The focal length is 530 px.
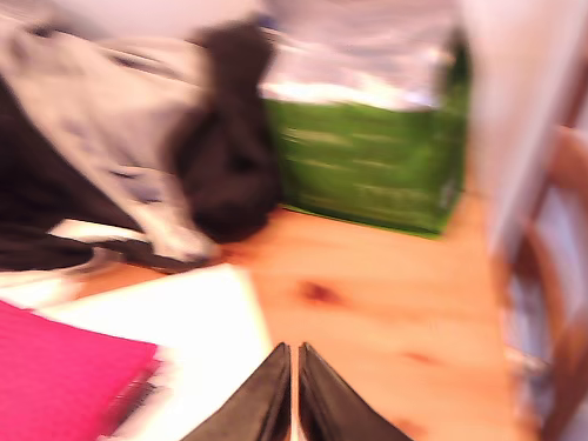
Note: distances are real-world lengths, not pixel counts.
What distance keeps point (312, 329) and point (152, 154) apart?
0.917 ft

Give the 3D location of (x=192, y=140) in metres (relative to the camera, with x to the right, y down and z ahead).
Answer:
(-0.109, -0.085, 0.573)

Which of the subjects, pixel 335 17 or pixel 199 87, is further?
pixel 199 87

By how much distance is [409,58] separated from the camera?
1.503 feet

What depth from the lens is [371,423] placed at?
88 millimetres

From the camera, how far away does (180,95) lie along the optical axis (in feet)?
1.911

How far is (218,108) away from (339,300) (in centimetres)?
24.4

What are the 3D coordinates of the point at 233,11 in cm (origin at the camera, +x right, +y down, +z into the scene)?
(-8.0, -27.5, 71.7)

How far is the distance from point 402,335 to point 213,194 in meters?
0.225

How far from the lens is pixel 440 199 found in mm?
505

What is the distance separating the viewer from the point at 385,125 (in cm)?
47.4

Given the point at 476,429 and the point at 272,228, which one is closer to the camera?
the point at 476,429

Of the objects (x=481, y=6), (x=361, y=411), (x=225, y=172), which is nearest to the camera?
(x=361, y=411)

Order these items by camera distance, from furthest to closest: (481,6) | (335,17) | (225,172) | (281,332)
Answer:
(481,6)
(225,172)
(335,17)
(281,332)

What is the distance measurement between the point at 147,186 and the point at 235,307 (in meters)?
0.203

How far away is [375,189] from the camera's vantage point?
51.4 cm

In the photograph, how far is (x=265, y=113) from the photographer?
1.860ft

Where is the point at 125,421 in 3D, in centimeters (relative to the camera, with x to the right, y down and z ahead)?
(-12.1, 14.4, 37.4)

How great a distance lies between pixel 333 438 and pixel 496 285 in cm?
40.4

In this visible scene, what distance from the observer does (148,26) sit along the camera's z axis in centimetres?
74.8

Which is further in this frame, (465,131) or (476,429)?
(465,131)

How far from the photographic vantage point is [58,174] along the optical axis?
0.599 metres

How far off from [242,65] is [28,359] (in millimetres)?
368
